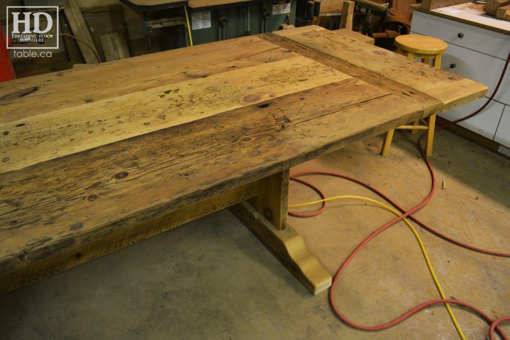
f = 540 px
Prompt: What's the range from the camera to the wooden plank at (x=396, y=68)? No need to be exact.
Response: around 2.2 metres

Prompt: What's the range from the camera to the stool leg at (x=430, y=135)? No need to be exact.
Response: around 2.9 metres

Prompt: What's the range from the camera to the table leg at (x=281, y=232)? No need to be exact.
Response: around 2.3 metres

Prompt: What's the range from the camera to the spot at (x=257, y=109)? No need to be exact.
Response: around 1.9 metres

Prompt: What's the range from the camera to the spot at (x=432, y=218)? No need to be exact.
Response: around 2.6 metres

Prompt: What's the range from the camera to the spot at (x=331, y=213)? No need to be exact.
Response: around 2.6 metres

